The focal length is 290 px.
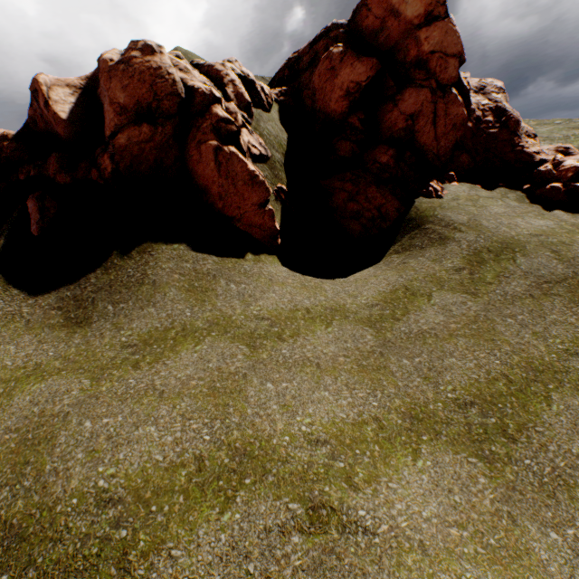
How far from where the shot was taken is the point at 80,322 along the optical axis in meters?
7.02

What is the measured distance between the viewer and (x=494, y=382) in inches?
234

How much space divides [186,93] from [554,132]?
53.4m

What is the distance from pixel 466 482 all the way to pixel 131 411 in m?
5.59

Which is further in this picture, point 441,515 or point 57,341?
point 57,341

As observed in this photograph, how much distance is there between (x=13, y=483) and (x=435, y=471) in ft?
21.0

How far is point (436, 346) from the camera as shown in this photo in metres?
6.68

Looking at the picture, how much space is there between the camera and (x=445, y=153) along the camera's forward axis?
43.2 feet

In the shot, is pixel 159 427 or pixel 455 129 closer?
pixel 159 427

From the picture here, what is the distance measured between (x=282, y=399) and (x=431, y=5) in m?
14.7

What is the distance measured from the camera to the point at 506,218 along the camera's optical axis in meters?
10.2

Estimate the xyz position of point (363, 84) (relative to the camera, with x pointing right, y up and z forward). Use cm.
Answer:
(309, 858, 1212)

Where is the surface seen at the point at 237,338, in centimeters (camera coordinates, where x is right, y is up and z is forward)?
(-118, -112, 655)

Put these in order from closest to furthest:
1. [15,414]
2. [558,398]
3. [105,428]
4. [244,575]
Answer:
[244,575] → [105,428] → [15,414] → [558,398]

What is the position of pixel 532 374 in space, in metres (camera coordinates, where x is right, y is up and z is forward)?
(5.05, -1.78, 6.02)

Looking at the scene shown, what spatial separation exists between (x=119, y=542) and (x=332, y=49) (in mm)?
16701

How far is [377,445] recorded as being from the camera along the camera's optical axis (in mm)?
4910

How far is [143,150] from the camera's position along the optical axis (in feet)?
28.3

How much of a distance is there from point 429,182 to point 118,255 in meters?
12.0

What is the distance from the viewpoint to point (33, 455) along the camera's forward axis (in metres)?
4.46

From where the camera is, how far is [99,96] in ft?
31.6

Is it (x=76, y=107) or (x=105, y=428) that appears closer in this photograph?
(x=105, y=428)

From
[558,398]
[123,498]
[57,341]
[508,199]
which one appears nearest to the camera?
[123,498]
